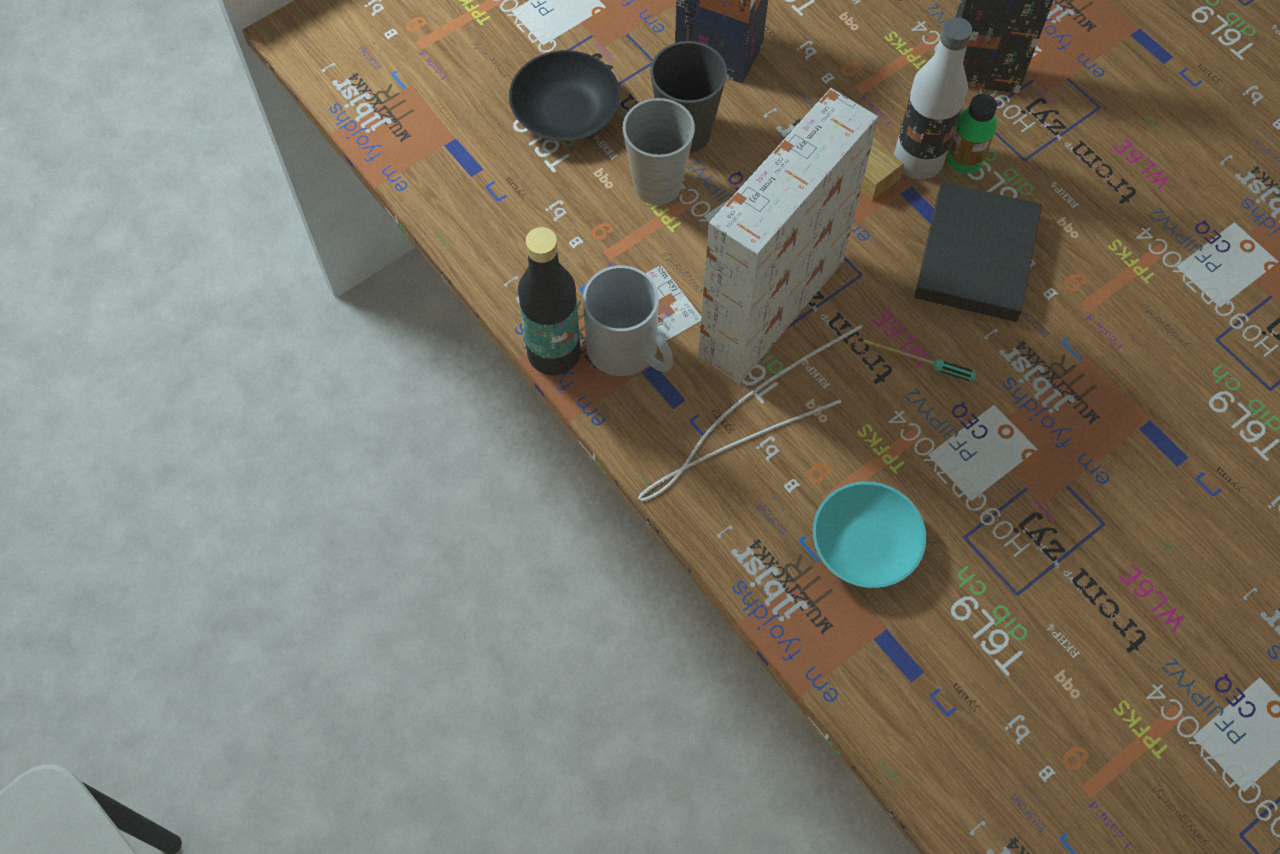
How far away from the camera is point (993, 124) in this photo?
1644 millimetres

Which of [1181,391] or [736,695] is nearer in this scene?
[1181,391]

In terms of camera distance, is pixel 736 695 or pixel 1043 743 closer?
pixel 1043 743

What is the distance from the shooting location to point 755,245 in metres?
1.350

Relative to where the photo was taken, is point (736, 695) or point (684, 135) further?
point (736, 695)

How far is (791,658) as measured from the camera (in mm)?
1461

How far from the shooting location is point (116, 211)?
2468mm

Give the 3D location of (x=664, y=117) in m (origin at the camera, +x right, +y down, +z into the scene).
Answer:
(0.028, -0.353, 1.640)

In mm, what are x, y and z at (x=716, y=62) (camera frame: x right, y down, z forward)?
(88, -419, 1652)

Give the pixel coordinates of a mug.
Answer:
[621,309]

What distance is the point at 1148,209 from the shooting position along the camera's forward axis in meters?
1.690

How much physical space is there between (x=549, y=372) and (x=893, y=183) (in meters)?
0.474

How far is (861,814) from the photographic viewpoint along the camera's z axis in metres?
2.041

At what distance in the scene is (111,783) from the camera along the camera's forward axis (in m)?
2.059

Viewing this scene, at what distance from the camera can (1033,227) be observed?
1649 mm

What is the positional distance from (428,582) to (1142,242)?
113.6cm

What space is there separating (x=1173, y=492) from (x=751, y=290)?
52.2cm

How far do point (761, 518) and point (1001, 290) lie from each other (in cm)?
38.4
